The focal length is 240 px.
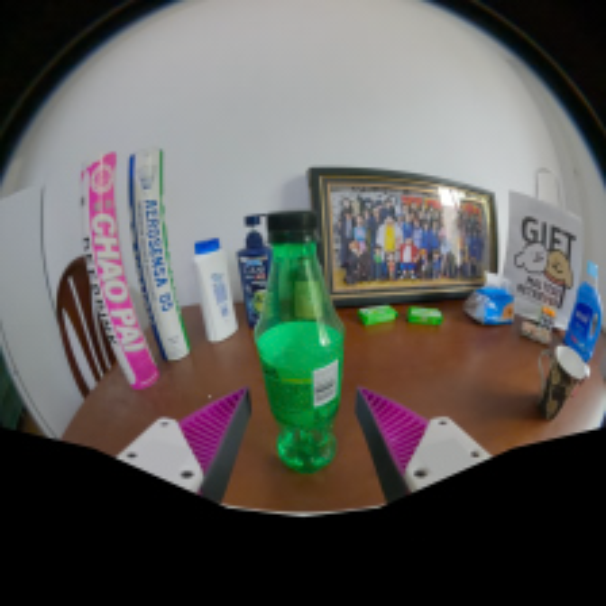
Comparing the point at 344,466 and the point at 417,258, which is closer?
the point at 344,466

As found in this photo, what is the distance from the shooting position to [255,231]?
0.457 m

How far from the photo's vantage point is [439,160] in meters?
0.536

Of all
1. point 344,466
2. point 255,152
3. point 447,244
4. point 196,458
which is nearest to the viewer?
point 196,458

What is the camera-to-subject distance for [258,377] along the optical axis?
36.5cm

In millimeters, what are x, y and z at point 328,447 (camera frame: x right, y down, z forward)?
(25, 142, 199)

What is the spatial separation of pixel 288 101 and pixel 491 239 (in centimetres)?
74.5

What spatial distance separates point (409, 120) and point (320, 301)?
0.713 meters

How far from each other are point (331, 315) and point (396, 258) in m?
0.491

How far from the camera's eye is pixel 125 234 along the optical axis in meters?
0.576

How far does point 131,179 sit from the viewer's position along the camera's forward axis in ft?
0.889

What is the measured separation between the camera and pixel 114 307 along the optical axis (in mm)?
267

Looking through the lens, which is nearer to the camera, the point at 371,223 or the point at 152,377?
the point at 152,377

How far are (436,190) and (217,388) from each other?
27.94 inches

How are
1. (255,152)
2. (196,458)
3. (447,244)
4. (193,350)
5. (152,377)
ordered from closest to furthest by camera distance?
1. (196,458)
2. (152,377)
3. (193,350)
4. (255,152)
5. (447,244)

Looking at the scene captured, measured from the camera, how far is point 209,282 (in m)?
0.426

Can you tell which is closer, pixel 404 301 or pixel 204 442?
pixel 204 442

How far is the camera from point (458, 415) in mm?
245

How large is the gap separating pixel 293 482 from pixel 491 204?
0.873 metres

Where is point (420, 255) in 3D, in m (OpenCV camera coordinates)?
(0.314, -0.125, 0.573)

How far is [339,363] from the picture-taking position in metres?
0.154

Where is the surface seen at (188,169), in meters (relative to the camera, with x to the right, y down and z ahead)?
(-0.324, -0.374, 0.528)

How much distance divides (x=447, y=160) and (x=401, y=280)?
1.423 feet
